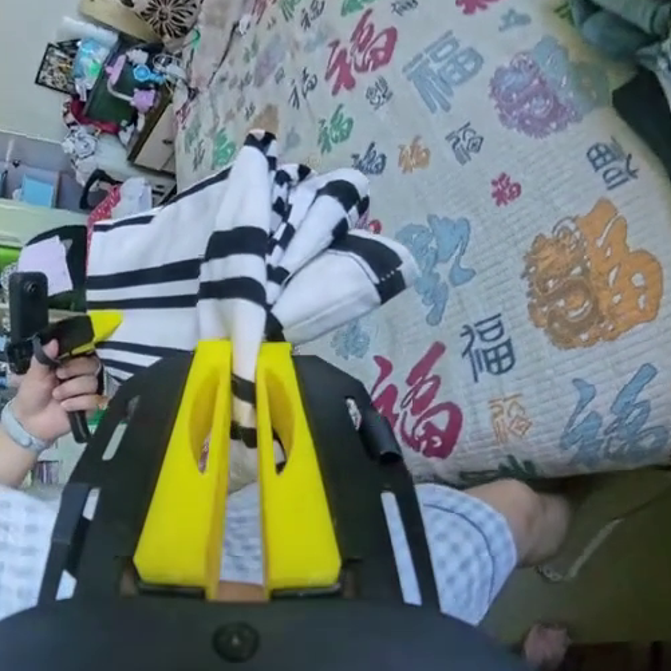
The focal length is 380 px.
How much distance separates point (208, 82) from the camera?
118.4cm

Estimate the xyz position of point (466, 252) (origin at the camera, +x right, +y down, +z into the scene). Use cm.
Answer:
(18.3, -11.3, 50.9)

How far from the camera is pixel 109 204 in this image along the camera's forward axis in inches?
60.86

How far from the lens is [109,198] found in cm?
156.0

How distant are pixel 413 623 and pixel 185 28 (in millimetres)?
1923

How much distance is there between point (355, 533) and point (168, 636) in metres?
0.04

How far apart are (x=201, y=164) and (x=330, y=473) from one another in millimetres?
1272

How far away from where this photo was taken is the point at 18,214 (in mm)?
1831

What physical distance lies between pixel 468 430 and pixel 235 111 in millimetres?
1067

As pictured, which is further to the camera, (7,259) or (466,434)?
(7,259)

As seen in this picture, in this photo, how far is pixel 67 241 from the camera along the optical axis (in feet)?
5.24

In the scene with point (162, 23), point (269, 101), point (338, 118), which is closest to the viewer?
point (338, 118)

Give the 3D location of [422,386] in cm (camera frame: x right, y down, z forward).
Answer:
(12.6, 7.0, 53.7)

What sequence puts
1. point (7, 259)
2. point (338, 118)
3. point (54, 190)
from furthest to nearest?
1. point (54, 190)
2. point (7, 259)
3. point (338, 118)

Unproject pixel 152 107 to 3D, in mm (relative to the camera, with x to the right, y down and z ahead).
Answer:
(-862, -1175, 1557)

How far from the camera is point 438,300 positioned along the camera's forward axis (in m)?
0.53

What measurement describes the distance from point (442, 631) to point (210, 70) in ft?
5.23

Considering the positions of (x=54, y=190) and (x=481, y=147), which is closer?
(x=481, y=147)

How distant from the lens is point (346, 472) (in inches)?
3.04

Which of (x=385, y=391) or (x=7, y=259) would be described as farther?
(x=7, y=259)

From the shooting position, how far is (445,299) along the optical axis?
0.53m

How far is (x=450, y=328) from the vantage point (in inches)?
20.38

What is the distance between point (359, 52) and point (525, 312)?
24.17 inches
